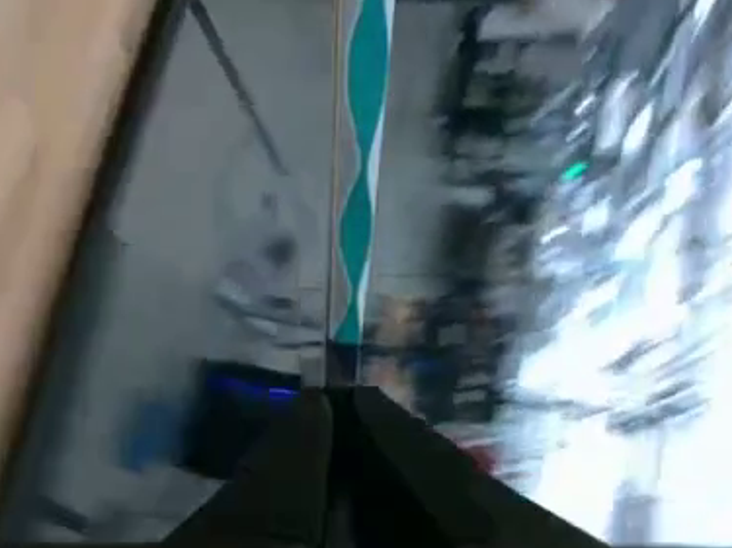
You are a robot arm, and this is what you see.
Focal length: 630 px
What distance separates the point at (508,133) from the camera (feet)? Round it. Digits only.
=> 13
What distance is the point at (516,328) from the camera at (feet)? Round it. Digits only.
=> 13
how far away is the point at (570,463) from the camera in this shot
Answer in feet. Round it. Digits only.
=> 13
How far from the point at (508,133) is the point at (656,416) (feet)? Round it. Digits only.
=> 6
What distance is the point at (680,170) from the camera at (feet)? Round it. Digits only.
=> 12
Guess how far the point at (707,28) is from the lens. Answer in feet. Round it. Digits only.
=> 13
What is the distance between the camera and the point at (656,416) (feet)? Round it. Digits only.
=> 12
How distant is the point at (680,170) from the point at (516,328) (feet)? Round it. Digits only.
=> 4
